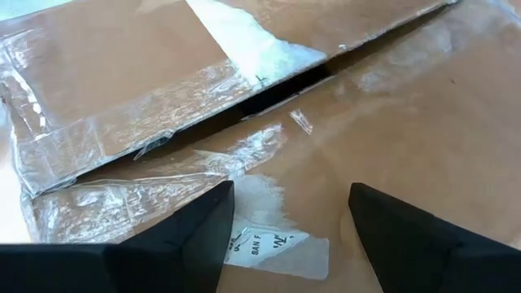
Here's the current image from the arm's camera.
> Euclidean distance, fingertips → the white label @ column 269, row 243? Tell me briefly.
The distance from the fingertips to the white label @ column 269, row 243 is 21 millimeters.
